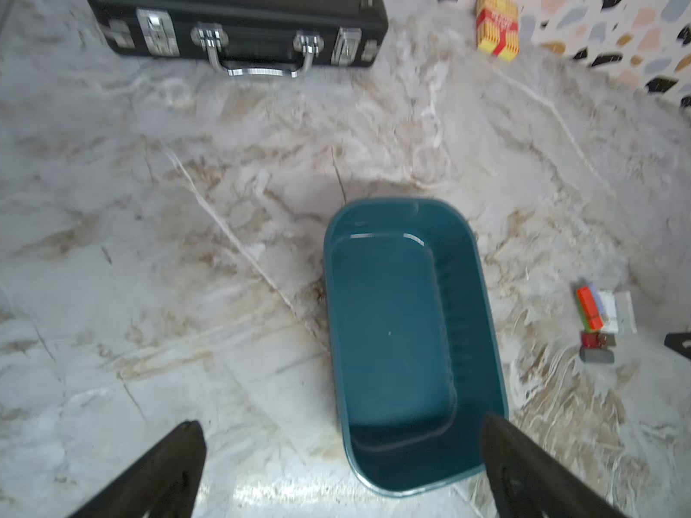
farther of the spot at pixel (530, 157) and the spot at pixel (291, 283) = The spot at pixel (530, 157)
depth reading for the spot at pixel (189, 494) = 8.4 cm
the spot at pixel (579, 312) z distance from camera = 41.1 cm
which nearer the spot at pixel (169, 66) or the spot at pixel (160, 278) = The spot at pixel (160, 278)
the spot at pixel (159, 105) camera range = 30.6 cm
